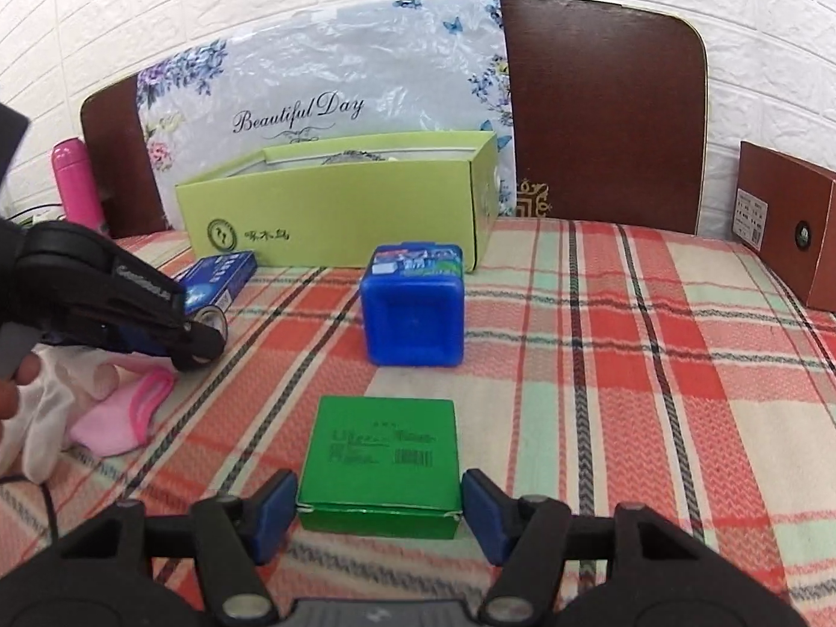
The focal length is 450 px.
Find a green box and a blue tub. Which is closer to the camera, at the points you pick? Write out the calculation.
Green box: pixel (381, 460), depth ≈ 13.7 cm
Blue tub: pixel (413, 307), depth ≈ 23.1 cm
Comparison: 13.7 < 23.1
Closer to the camera: green box
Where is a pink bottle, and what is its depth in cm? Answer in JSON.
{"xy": [74, 185], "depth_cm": 53.1}
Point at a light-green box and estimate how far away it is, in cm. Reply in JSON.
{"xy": [333, 215], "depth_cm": 33.8}
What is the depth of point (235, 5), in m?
0.399
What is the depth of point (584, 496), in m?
0.168
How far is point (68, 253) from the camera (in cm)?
13.0
